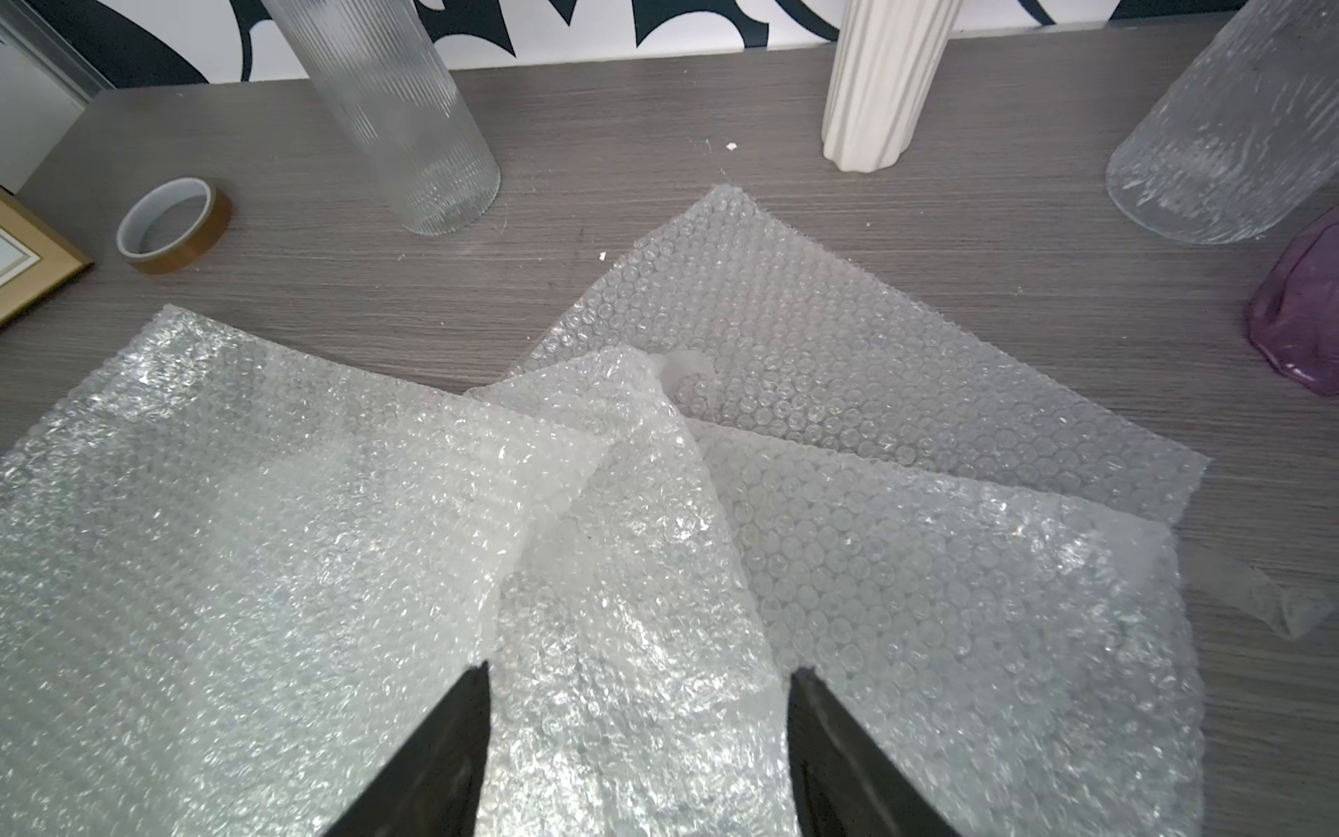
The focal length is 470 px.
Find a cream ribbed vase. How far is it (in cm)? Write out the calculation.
Pixel: (895, 33)
Endpoints: (834, 60), (925, 94)
Size in pixels = sqrt((925 - 834)**2 + (94 - 60)**2) = 97 px
Actual size ~ 5.7 cm
Depth = focal length * actual size / size in pixels = 470 * 5.7 / 97 = 27.6 cm
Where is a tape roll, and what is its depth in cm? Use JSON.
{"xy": [164, 259], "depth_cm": 38.0}
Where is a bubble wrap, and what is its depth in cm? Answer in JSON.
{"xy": [272, 515], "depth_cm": 27.4}
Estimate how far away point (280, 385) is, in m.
0.308
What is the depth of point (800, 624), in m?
0.212
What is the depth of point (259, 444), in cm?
29.4
